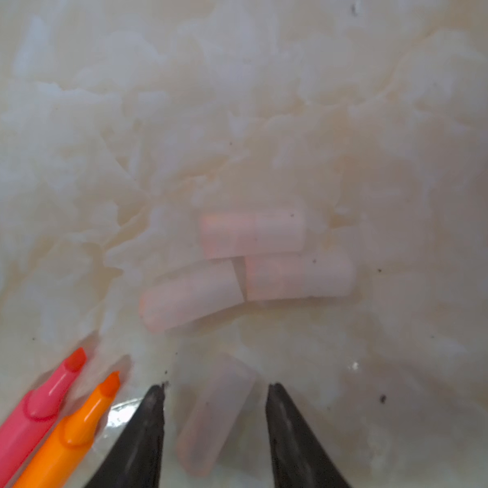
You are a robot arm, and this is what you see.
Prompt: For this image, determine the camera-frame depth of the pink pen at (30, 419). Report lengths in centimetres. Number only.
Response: 9.8

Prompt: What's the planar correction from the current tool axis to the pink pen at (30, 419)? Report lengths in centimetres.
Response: left: 6.5, down: 0.8

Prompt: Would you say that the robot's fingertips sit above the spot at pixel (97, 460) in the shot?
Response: yes

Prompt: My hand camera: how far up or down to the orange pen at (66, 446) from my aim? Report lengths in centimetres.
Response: down: 1.5

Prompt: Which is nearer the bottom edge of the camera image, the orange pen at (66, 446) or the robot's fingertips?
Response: the orange pen at (66, 446)

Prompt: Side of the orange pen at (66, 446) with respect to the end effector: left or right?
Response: left

